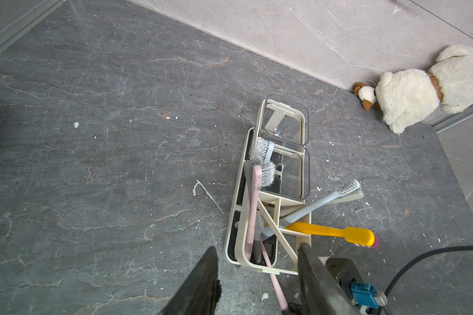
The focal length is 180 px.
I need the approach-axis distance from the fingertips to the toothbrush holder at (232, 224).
14.4 cm or so.
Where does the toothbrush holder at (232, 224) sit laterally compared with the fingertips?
About 4.0 cm left.
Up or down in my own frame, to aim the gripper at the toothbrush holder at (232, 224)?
Go down.
